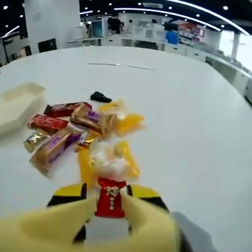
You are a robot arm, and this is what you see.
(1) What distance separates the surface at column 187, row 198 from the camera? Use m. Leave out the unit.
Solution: 0.127
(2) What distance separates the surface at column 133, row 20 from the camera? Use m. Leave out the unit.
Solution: 4.531
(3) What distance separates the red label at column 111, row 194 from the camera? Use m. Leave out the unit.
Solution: 0.115
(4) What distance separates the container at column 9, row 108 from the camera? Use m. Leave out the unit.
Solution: 0.231
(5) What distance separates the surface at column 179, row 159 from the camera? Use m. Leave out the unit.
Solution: 0.170
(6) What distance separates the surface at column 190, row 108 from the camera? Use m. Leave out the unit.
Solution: 0.272
